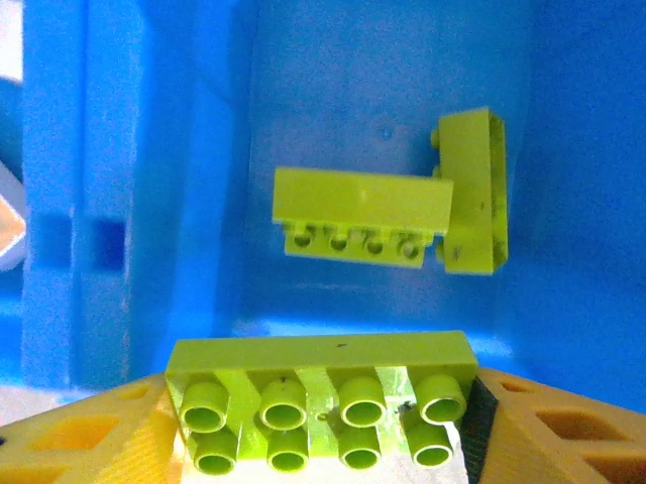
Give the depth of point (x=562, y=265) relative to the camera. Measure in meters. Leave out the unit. 0.150
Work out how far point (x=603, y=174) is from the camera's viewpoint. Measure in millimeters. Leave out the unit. 133
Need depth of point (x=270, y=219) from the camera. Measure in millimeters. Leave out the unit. 187
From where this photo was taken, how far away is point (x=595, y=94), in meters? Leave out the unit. 0.139
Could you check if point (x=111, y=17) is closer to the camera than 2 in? no
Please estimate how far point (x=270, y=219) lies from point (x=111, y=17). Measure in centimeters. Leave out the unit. 11.8
